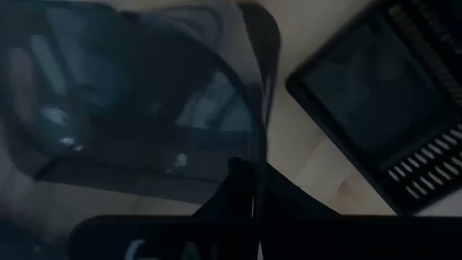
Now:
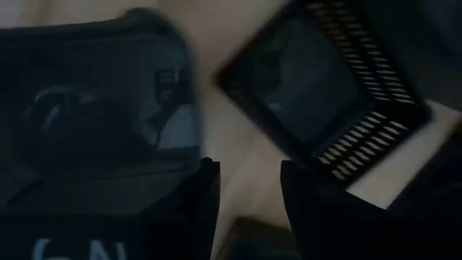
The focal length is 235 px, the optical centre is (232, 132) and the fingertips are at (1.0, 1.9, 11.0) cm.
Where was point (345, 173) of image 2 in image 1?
[420, 192]
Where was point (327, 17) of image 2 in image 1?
[407, 20]
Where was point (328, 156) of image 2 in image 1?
[399, 171]
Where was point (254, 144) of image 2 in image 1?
[317, 149]
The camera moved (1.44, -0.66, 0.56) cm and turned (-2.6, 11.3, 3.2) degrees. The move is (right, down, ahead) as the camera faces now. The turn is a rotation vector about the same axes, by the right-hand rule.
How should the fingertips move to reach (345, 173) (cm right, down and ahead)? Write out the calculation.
Match in image 1: (420, 192)
Lens distortion: small, but the point shifts too little to triangulate reliably
Estimated depth ~ 22.6 cm
Right of the camera = (x - centre x) * depth / focal length = (345 - 232) * 22.6 / 235 = 10.9 cm
Down from the camera = (y - centre y) * depth / focal length = (173 - 132) * 22.6 / 235 = 3.9 cm
From the fingertips = (right, down, depth) - fingertips = (10.9, 3.9, 22.6) - (1.0, 1.9, 11.0) = (9.9, 2.0, 11.6) cm
Would the fingertips close on that exact spot? no
